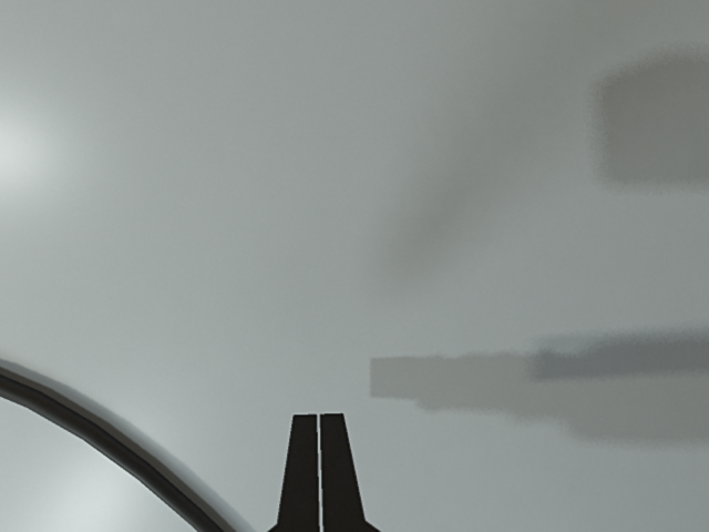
pixel (209, 343) depth	15.5 cm
dist pixel (550, 182) to pixel (33, 87)	17.5 cm
pixel (568, 10) depth value	13.9 cm
